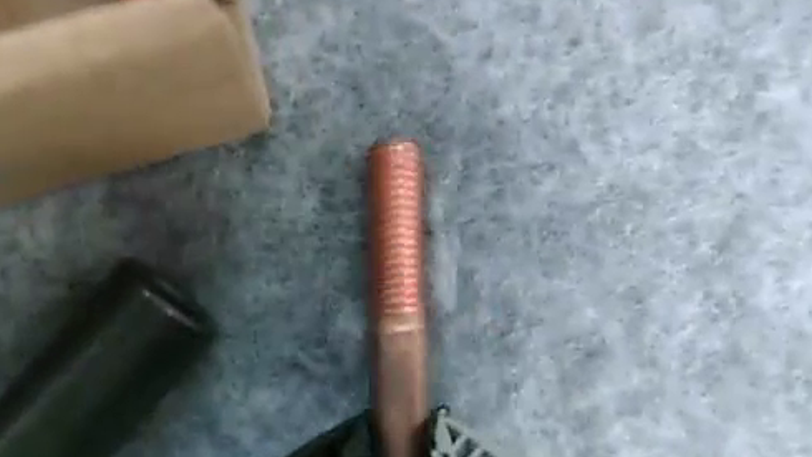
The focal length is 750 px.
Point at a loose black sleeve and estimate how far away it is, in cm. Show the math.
Pixel: (90, 381)
Edges: (47, 342), (143, 421)
Span in the image = √((143 - 47)² + (421 - 342)²) = 124 px
Actual span ≈ 1.8 cm
Depth = focal length × actual span / span in the image = 750 × 1.8 / 124 = 10.9 cm
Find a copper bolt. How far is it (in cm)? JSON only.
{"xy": [395, 245], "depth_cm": 11.6}
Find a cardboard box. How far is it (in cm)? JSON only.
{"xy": [58, 90], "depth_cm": 7.2}
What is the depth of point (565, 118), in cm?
12.4
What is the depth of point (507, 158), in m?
0.123
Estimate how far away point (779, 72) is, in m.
0.127
